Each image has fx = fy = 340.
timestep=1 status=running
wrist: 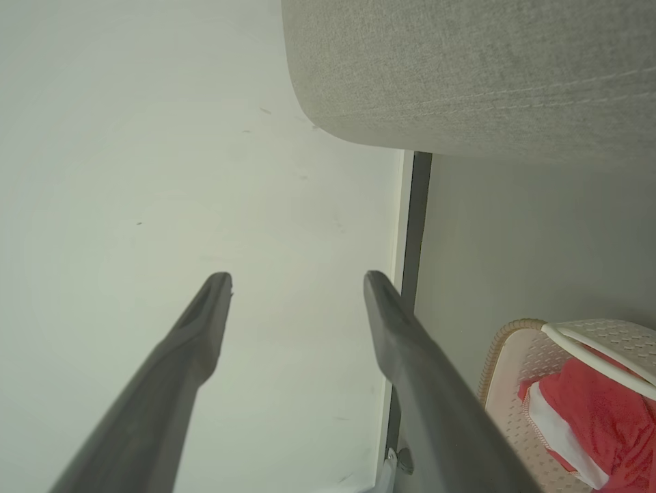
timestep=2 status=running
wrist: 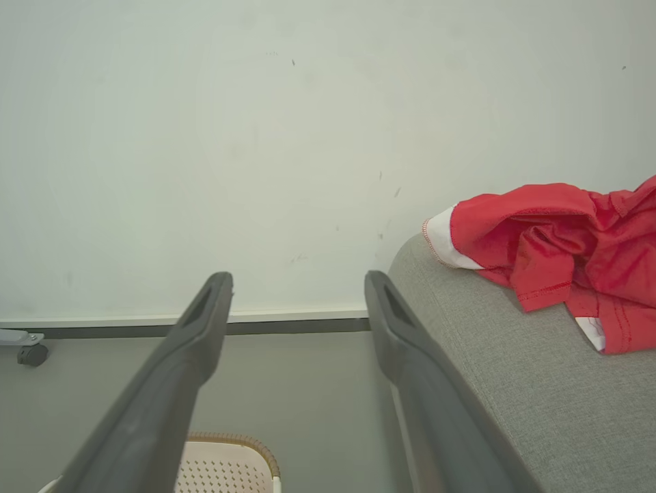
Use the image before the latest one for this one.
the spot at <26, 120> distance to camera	493 millimetres
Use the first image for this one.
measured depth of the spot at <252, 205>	643 millimetres
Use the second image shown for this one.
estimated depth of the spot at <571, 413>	234 millimetres
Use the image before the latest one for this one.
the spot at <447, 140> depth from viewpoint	237 millimetres
